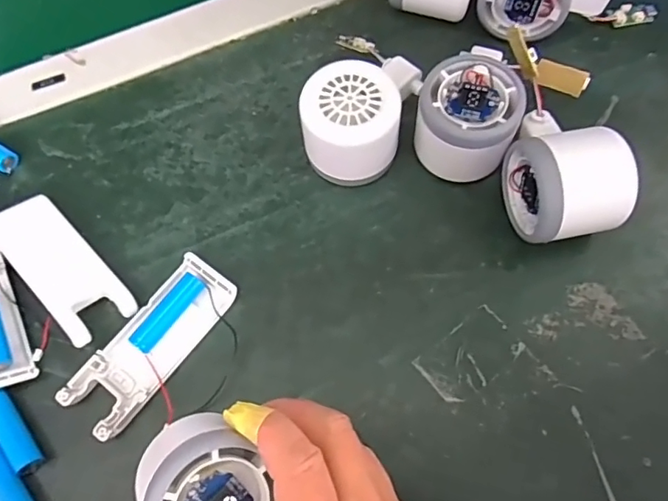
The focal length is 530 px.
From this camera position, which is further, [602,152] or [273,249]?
[273,249]

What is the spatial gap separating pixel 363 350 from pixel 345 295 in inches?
1.36

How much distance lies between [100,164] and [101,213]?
3.4 centimetres

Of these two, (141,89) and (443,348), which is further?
(141,89)

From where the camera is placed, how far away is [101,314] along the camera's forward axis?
0.315 m

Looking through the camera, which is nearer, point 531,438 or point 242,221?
point 531,438

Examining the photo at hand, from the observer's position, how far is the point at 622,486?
0.266 metres

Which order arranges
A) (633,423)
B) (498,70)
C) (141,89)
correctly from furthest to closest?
1. (141,89)
2. (498,70)
3. (633,423)

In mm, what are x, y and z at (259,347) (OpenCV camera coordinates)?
(-42, 55, 303)

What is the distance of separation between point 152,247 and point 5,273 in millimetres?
86

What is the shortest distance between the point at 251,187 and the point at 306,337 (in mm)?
106

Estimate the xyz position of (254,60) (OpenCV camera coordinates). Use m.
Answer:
(-0.056, -0.135, 0.381)

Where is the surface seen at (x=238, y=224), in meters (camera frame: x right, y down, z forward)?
(-0.060, -0.016, 0.337)

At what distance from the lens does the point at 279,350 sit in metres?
0.303

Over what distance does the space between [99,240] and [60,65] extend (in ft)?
0.458

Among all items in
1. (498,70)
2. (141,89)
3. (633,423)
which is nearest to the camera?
(633,423)

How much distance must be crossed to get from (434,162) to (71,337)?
9.33 inches

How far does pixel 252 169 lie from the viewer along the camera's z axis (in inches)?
13.76

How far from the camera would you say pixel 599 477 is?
0.270m

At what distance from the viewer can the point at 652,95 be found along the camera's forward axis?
35.6cm

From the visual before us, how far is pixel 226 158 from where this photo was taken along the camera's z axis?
1.159 feet

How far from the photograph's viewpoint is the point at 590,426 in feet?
0.914

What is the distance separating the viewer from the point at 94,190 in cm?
35.0
